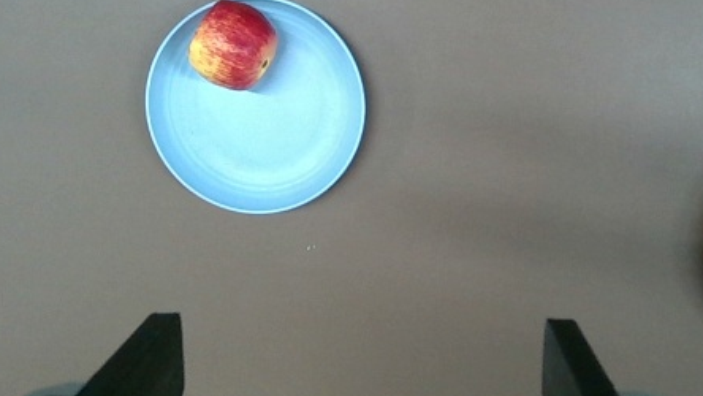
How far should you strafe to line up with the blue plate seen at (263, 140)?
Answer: 12.2 cm to the left
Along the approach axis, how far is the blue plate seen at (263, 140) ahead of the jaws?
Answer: about 41.9 cm
